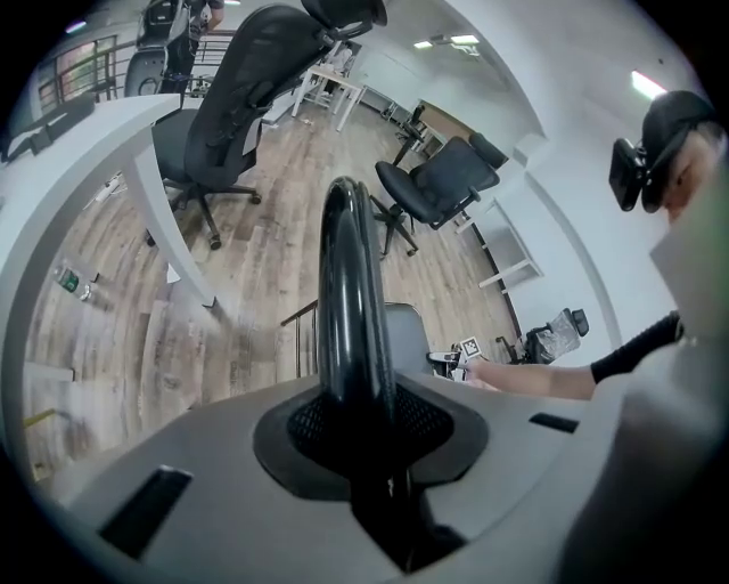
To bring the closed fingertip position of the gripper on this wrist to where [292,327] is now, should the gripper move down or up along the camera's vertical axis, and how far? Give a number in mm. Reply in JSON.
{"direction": "down", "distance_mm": 134}

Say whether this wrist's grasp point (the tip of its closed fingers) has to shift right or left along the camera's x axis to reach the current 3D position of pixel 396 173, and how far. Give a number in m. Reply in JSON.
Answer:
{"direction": "right", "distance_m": 0.200}

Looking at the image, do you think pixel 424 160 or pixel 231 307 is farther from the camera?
pixel 424 160

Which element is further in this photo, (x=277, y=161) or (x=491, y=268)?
(x=491, y=268)

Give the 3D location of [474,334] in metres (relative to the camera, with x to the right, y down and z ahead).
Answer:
(1.079, 0.460, 1.507)

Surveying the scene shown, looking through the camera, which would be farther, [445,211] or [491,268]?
[491,268]

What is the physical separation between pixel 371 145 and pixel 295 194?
218.8 cm

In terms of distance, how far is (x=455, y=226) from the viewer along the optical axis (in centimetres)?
245.6

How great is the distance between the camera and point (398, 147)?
3.085 meters

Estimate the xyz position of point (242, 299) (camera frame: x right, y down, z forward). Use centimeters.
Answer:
(-57.0, 5.1, 69.4)

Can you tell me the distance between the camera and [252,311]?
0.698 m

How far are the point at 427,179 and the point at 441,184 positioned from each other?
0.117 metres

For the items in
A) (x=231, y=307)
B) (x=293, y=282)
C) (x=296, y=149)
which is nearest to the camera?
(x=231, y=307)

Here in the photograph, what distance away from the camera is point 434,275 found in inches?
61.00

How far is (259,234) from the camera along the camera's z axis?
2.802ft

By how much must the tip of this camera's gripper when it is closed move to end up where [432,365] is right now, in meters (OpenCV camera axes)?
(0.231, 0.223, 0.452)

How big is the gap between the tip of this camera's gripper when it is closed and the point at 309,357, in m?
0.750

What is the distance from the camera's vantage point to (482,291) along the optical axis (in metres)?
1.991

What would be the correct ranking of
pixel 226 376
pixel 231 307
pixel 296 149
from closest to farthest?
pixel 226 376
pixel 231 307
pixel 296 149

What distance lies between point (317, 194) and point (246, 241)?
684 mm

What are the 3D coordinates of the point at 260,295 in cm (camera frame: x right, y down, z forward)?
(-50.0, 3.6, 74.3)

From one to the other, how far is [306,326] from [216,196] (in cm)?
98.1

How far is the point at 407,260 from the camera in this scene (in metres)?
1.427

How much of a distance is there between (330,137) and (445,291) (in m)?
2.376

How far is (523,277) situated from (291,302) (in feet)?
10.287

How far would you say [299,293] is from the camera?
2.782 feet

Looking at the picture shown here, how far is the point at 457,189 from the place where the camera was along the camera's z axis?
110.6cm
